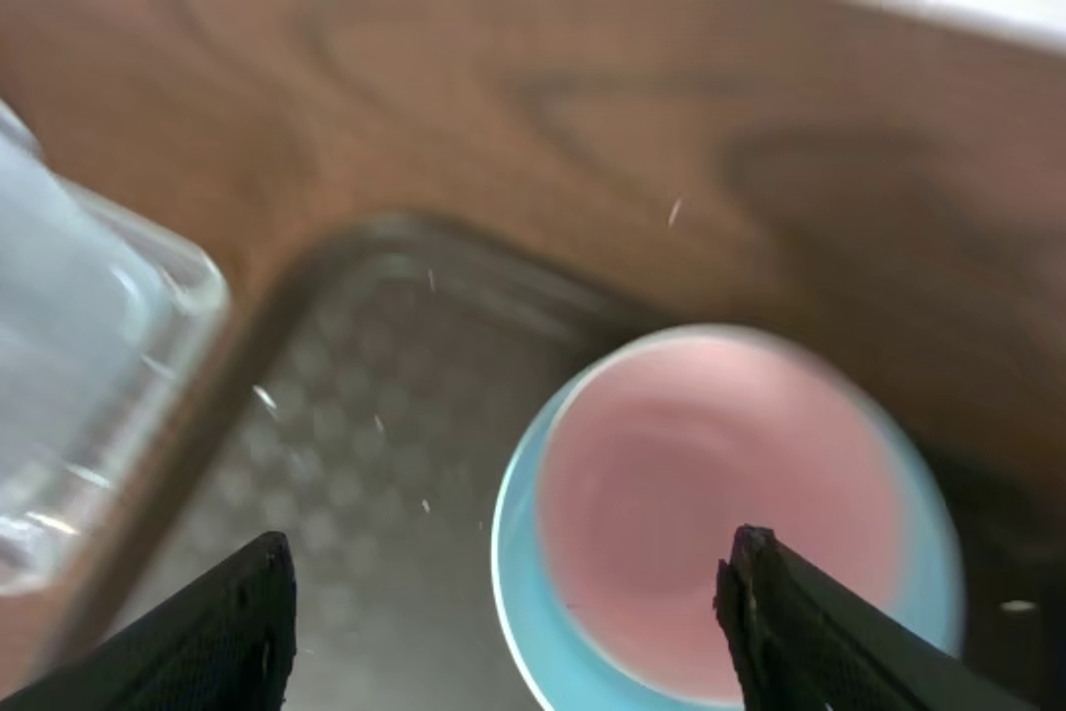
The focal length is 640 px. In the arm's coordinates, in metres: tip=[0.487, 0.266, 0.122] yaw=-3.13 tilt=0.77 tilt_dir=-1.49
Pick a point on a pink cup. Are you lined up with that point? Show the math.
Pink cup: pixel (715, 437)
Where the gripper would land, going straight down: (519, 585)
Gap right in the image: about 0.059 m
Gap up in the image: about 0.042 m
Image right, in the arm's axes = (cos(yaw), sin(yaw)) = (cos(-3.13), sin(-3.13)) = (-1.000, -0.012)
Image up, in the arm's axes = (-sin(yaw), cos(yaw)) = (0.012, -1.000)
Move = gap right * image right + gap up * image up = 0.059 * (-1.000, -0.012) + 0.042 * (0.012, -1.000) = (-0.058, -0.043) m
Goal = tip + move = (0.487, 0.266) + (-0.058, -0.043) = (0.429, 0.223) m
Distance to move = sqrt((-0.058)^2 + (-0.043)^2) = 0.072 m
Lined up (within 0.02 m)? 0.072 >= 0.02, so no
